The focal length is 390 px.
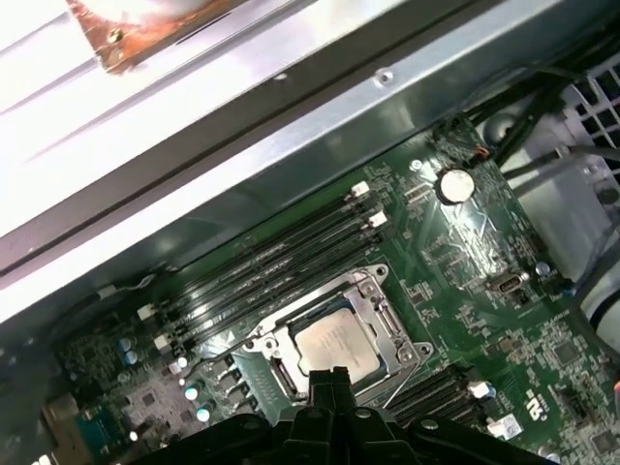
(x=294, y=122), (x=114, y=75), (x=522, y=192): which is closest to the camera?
(x=294, y=122)

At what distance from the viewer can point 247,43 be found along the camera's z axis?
26.9cm

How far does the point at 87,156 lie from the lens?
0.27m

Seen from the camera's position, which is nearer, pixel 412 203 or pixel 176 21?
pixel 412 203

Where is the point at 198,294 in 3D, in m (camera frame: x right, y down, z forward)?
(-0.069, 0.036, 0.242)

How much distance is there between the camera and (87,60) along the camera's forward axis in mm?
273

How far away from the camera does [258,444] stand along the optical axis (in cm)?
10.1

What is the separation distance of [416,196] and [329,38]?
0.13 meters

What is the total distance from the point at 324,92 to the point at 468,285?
7.30 inches

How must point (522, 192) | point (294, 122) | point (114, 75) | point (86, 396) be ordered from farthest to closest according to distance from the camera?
point (114, 75) > point (522, 192) > point (86, 396) > point (294, 122)

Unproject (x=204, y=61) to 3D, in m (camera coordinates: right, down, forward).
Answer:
(-0.073, -0.124, 0.270)

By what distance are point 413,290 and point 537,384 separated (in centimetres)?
9.6

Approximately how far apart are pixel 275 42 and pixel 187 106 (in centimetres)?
7.7

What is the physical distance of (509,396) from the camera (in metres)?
0.23

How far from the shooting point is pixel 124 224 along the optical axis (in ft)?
0.31

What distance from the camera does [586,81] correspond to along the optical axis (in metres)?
0.22

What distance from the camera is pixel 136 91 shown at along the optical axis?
0.888 ft

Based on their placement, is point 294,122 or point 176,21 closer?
point 294,122

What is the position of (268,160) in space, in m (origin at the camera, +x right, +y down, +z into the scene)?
(-0.009, -0.018, 0.093)

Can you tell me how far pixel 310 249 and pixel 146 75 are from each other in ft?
0.56

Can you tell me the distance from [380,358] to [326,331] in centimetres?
3.6

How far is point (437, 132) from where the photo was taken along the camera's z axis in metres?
0.24

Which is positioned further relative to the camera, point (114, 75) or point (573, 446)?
point (114, 75)
